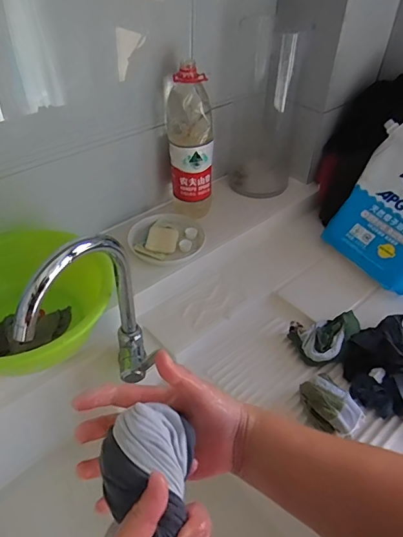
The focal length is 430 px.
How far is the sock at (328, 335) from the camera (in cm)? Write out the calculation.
Endpoints: (288, 338), (360, 325)
Actual size ≈ 12.7 cm
Size in the image = √((360 - 288)² + (338 - 325)²) = 73 px
Depth = focal length × actual size / size in the image = 430 × 12.7 / 73 = 74.8 cm
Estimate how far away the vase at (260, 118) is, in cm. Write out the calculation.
Endpoints: (271, 17), (257, 198)
Actual size ≈ 41.2 cm
Size in the image = √((271 - 257)² + (198 - 17)²) = 182 px
Depth = focal length × actual size / size in the image = 430 × 41.2 / 182 = 97.3 cm
